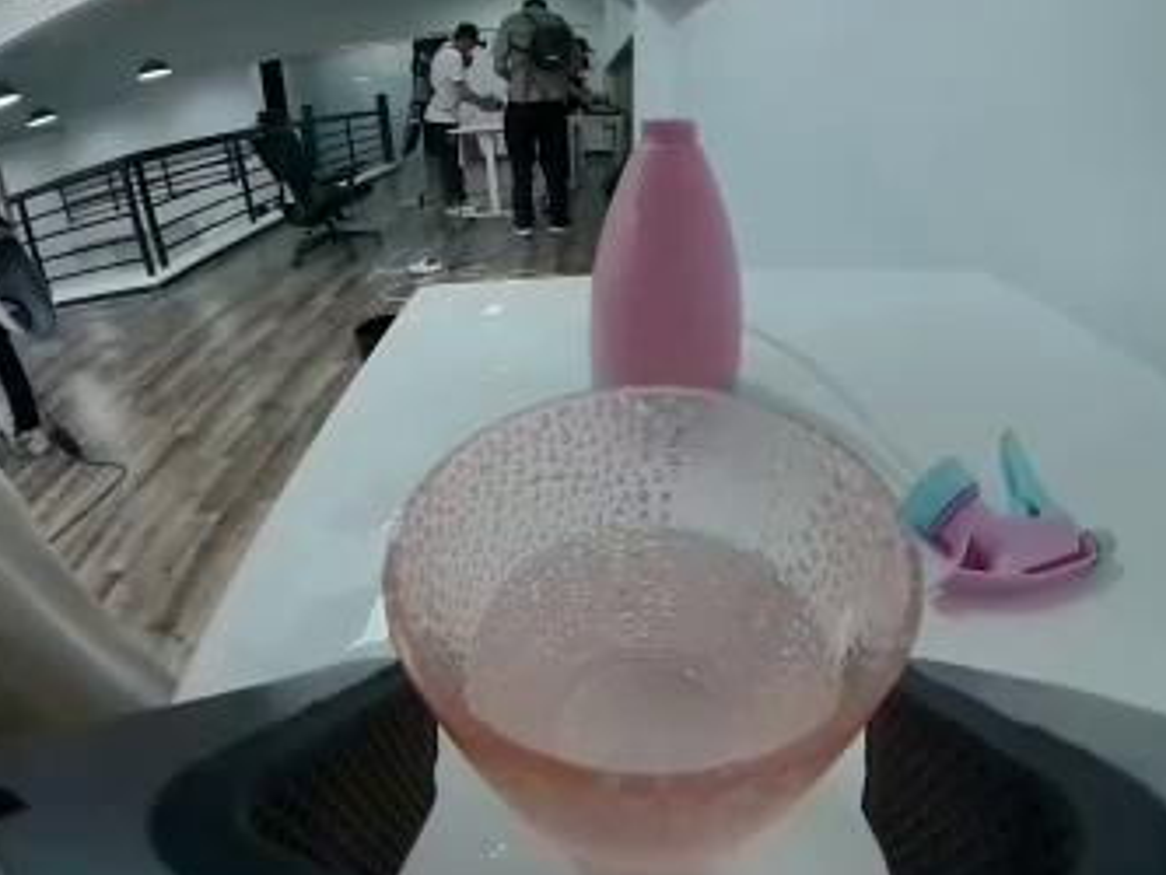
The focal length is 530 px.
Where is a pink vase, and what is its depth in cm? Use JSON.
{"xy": [667, 253], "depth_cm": 23.8}
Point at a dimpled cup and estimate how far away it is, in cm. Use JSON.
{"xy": [653, 603], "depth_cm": 9.9}
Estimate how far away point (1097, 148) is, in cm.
38.7
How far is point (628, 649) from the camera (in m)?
0.099
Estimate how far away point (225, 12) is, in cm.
368.8
